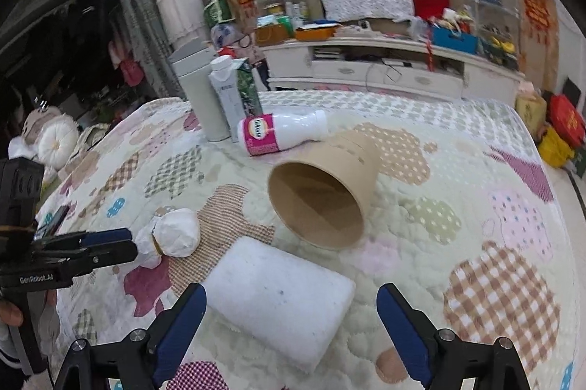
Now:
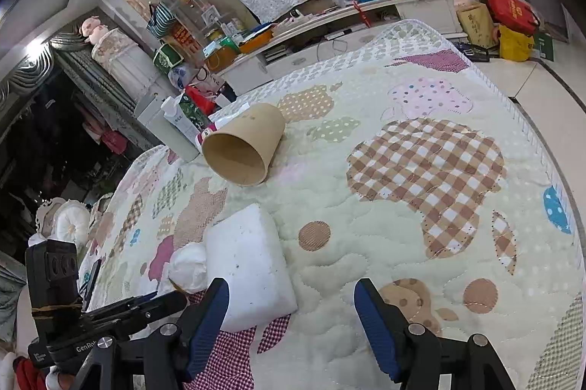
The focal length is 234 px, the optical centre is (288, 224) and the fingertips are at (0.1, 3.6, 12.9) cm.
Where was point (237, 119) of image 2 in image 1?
[340, 151]
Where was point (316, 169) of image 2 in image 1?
[412, 270]
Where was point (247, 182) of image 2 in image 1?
[312, 240]
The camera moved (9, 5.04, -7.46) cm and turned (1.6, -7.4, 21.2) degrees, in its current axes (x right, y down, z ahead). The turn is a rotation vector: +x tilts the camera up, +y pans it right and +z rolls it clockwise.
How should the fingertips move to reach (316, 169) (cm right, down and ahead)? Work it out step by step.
Same point in image 1: (412, 270)
Lens distortion: too large to triangulate
Depth: about 21.4 cm
Right of the camera: about 2.7 cm
Down from the camera: about -5.1 cm
From the fingertips = (right, down, depth) - fingertips = (2.7, -5.1, 21.4) - (0.1, 3.6, 12.9) = (2.6, -8.7, 8.5) cm
Would closing now pinch that exact spot? no
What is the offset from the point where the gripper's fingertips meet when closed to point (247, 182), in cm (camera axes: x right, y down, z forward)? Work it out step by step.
Same point in image 1: (312, 240)
Lens distortion: small
With the camera's turn undone = (312, 240) rotated by (-1.6, 7.4, -21.2) degrees = (348, 231)
Disparity in x = 348 - 247 = 101 px
Pixels from centre = 348 - 288 = 60 px
Depth = (focal length * move right - pixels from centre * move ahead) / disparity = (234 * 9 - 60 * (-7.46)) / 101 = (2106 - (-447.6)) / 101 = 2553.6 / 101 = 25.3 cm
Right of the camera = (x - centre x) * depth / focal length = (247 - 288) * 25.3 / 234 = -4.4 cm
Down from the camera = (y - centre y) * depth / focal length = (182 - 224) * 25.3 / 234 = -4.5 cm
From the fingertips = (right, down, depth) - fingertips = (-4.4, -4.5, 25.3) - (0.1, 3.6, 12.9) = (-4.5, -8.1, 12.4) cm
Would closing now pinch that exact spot? no
